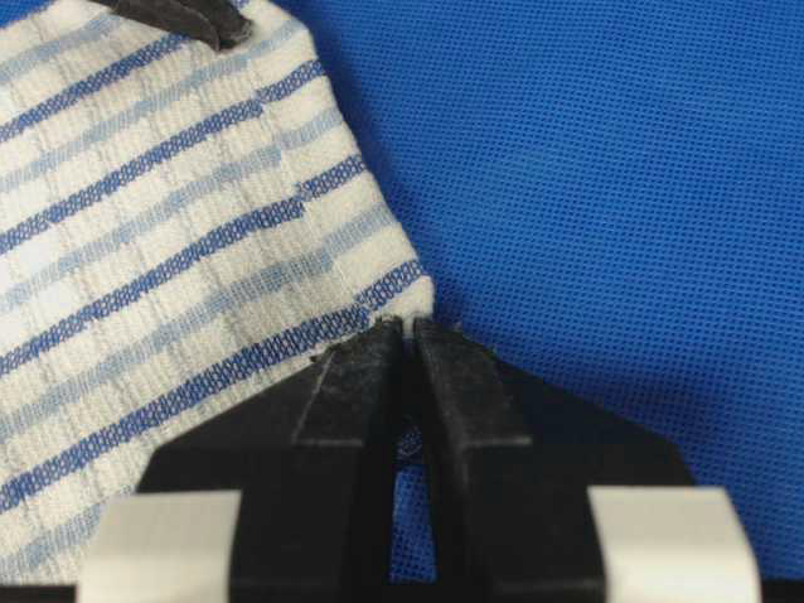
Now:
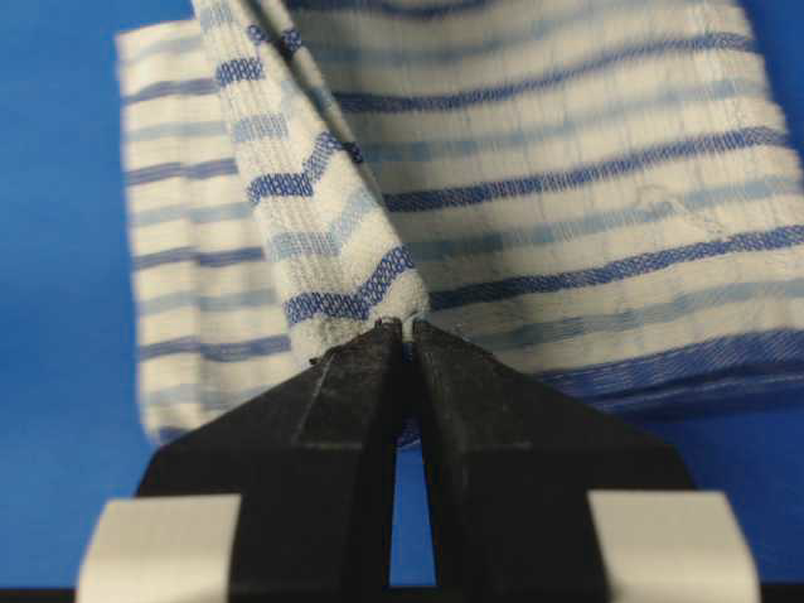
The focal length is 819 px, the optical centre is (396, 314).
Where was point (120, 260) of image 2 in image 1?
out of view
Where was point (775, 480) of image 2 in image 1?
out of view
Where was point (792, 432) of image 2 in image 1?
out of view
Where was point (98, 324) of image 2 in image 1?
out of view
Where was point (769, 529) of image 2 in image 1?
out of view
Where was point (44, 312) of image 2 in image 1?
out of view
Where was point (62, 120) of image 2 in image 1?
out of view
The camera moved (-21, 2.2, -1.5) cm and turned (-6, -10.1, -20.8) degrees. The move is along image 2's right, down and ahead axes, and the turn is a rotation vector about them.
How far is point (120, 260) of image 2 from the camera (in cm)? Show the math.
Same point in image 1: out of view, so can't triangulate
Estimated depth ~ 23.6 cm
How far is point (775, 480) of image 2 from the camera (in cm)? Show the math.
Same point in image 1: out of view, so can't triangulate
Estimated depth ~ 19.5 cm
